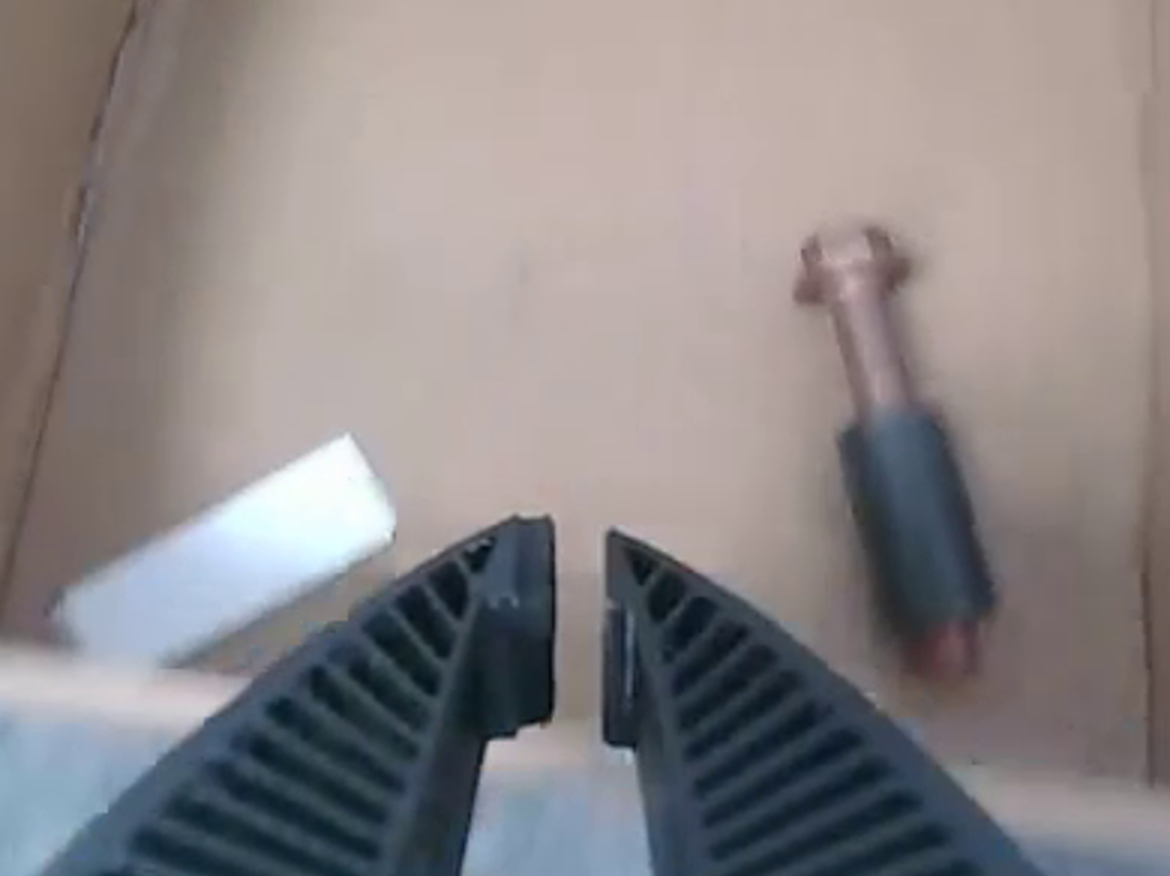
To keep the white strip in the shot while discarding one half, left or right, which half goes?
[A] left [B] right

B

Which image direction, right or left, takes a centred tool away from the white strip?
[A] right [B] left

A

